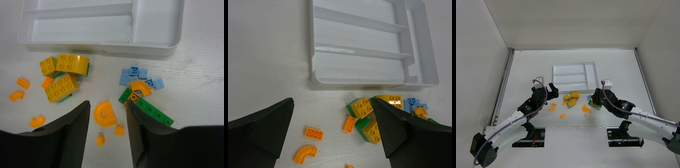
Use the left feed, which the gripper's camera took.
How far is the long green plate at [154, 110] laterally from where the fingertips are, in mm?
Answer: Right: 70 mm.
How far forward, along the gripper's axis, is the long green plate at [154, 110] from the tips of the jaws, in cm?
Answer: 2.7 cm.
